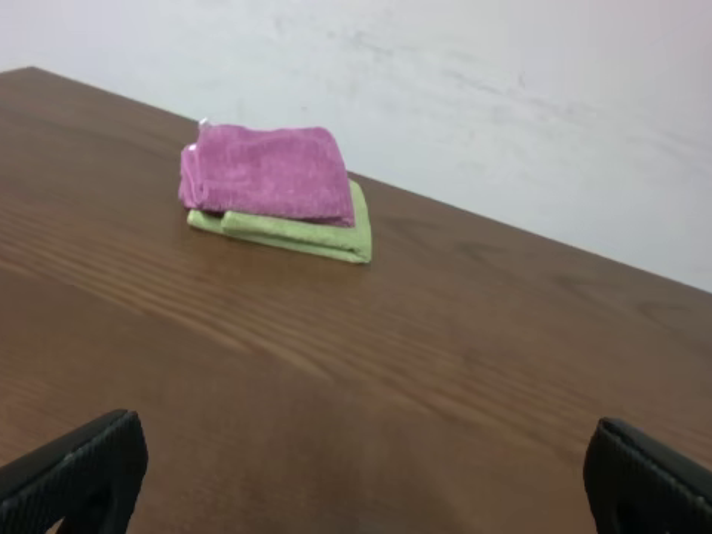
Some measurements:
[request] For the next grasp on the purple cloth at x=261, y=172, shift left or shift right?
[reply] Left.
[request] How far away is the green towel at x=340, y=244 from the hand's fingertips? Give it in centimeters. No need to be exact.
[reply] 35 cm.
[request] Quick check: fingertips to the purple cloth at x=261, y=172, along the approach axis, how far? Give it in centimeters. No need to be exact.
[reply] 36 cm.
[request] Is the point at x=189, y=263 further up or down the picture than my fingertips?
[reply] Up.
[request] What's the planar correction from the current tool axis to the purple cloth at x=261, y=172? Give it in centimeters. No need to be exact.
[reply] Left by 9 cm, then down by 4 cm.
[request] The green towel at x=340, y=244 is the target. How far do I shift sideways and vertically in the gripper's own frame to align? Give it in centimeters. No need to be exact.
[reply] Left by 2 cm, then down by 10 cm.
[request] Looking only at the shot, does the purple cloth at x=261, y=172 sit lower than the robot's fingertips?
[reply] No.
